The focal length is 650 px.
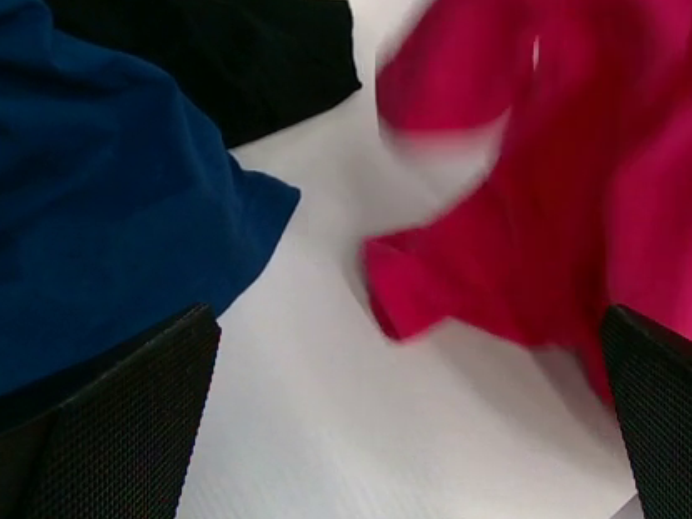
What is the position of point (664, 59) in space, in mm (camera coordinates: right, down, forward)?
(121, -76, 233)

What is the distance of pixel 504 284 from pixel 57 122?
235 millimetres

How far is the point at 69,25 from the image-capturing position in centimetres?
31.5

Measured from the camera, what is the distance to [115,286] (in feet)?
0.989

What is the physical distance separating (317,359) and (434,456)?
0.079m

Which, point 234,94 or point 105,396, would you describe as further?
point 234,94

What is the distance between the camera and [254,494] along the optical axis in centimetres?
30.1

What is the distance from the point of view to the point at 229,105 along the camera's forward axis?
14.50 inches

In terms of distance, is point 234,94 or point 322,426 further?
point 234,94

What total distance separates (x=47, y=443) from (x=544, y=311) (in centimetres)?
30.4

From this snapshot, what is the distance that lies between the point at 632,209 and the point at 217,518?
8.75 inches

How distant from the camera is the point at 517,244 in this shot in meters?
0.336

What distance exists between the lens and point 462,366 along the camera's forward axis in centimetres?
36.8

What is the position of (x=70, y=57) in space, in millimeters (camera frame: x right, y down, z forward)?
(-118, -87, 290)

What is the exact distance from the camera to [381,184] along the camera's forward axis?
41.4cm

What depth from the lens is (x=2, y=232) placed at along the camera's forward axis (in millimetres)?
286

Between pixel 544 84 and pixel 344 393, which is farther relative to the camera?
pixel 344 393
